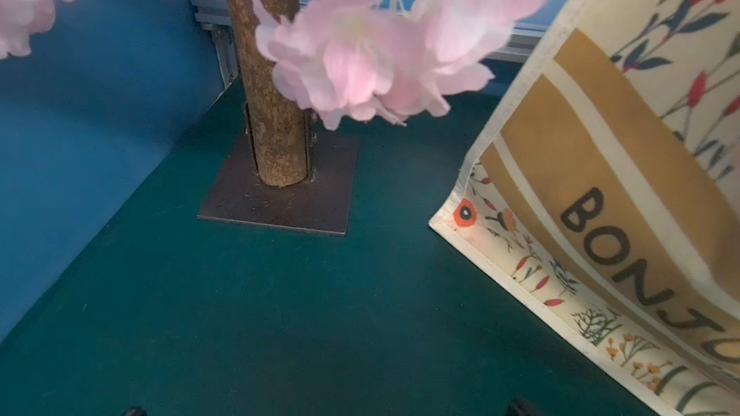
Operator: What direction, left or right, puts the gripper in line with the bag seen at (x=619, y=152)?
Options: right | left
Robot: right
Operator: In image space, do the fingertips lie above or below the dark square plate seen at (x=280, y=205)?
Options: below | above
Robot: below
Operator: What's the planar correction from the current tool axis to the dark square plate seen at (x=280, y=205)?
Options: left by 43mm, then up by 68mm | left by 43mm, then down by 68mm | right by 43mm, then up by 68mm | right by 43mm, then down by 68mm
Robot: left by 43mm, then down by 68mm
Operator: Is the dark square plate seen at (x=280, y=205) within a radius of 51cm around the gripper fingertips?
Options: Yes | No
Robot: Yes
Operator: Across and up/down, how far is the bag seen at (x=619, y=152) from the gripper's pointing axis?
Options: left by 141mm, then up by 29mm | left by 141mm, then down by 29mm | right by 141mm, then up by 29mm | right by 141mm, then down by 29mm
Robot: right by 141mm, then up by 29mm
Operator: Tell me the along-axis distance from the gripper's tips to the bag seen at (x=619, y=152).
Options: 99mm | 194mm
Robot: 99mm
